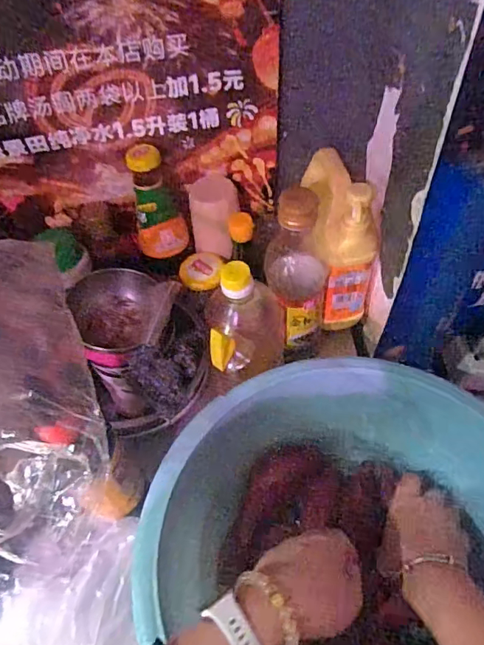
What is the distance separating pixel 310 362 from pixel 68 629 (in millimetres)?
353

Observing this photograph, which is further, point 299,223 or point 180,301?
point 180,301

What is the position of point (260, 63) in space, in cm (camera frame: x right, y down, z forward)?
(2.0, -27.0, 51.7)

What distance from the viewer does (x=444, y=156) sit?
1.392 feet

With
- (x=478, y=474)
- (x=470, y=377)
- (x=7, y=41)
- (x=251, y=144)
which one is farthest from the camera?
(x=470, y=377)

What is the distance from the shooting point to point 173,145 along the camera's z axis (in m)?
0.586

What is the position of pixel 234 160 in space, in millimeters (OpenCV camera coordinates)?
(-9, -201, 616)

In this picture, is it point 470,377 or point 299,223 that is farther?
point 470,377

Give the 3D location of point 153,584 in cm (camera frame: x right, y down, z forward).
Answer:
(-7.3, 21.7, 41.2)

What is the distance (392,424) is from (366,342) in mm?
157

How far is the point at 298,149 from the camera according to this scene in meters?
0.612

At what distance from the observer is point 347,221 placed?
55.1 cm

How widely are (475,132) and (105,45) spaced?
35.0cm

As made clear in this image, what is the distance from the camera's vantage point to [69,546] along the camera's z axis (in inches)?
20.11

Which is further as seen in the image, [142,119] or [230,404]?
[142,119]

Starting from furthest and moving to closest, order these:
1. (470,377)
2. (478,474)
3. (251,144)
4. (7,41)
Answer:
1. (470,377)
2. (251,144)
3. (478,474)
4. (7,41)

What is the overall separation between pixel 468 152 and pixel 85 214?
0.429 meters

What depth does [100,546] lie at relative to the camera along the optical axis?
51.5 centimetres

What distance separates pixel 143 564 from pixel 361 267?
1.291 feet

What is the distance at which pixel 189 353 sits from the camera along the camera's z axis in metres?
0.589

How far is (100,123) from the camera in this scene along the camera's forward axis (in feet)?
1.785

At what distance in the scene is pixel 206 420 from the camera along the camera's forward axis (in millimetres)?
494

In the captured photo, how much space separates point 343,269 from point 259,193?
163 mm
